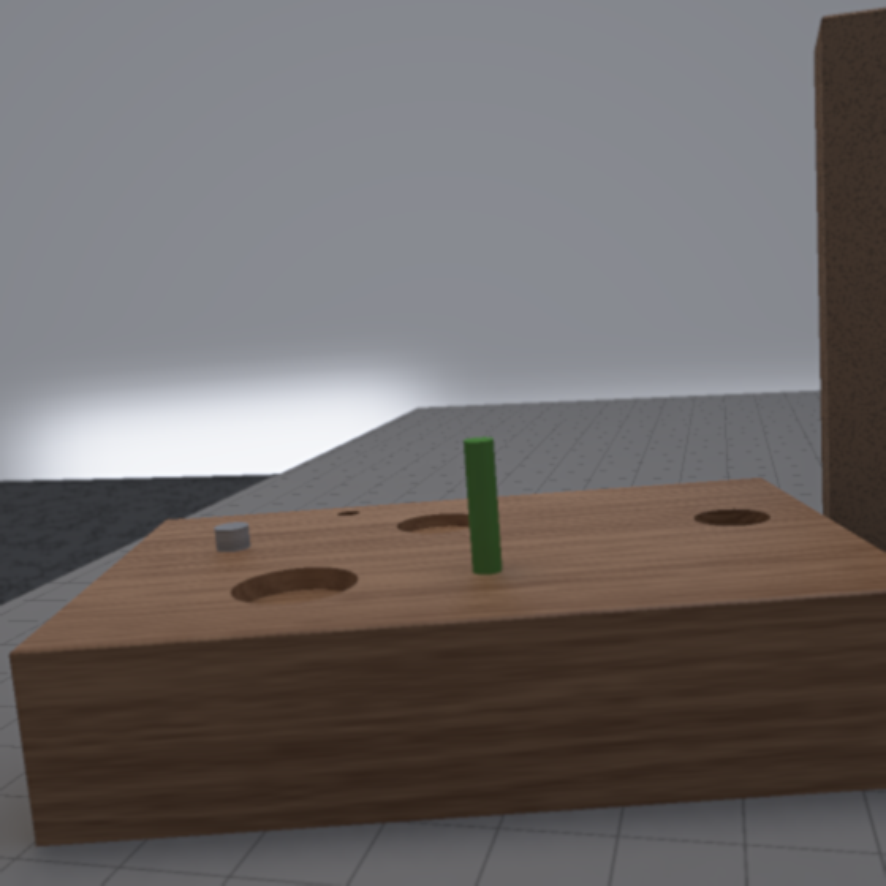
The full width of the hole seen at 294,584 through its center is 30 mm.
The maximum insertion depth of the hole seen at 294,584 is 6 mm.
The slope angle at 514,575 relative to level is 0°.
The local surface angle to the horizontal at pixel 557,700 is 90°.
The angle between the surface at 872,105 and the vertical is 0°.
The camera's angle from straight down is 81°.
